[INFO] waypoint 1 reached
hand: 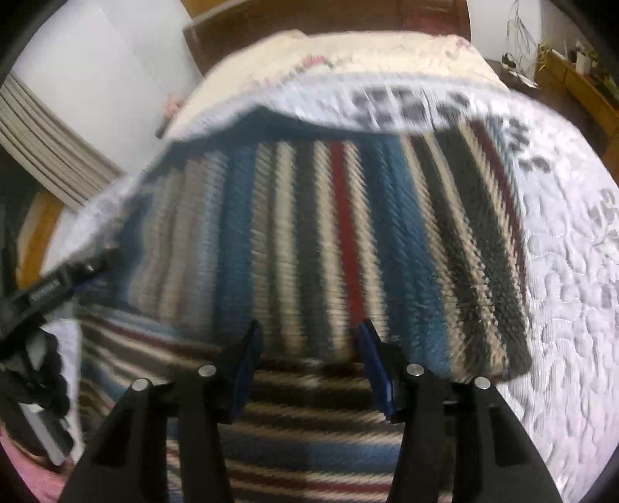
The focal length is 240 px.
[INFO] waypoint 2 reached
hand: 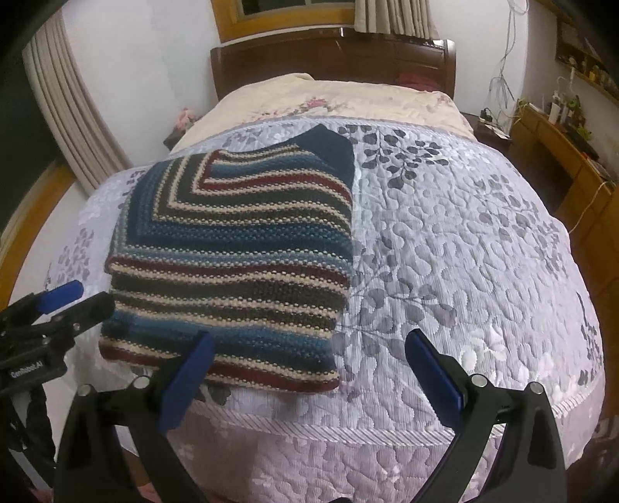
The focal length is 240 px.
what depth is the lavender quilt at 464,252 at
~234 mm
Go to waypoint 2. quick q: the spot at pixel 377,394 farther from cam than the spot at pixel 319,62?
no
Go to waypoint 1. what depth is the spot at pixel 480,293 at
~101 mm
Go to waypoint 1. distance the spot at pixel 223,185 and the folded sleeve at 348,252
~108 mm
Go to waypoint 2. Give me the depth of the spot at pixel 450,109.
~1004 mm
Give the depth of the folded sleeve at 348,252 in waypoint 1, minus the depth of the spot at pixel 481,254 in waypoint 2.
-75 mm
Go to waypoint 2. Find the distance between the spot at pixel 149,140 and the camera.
~1413 mm
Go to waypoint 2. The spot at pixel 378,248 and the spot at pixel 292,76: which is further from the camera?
the spot at pixel 292,76
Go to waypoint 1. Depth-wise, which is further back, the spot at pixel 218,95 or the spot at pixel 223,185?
the spot at pixel 218,95
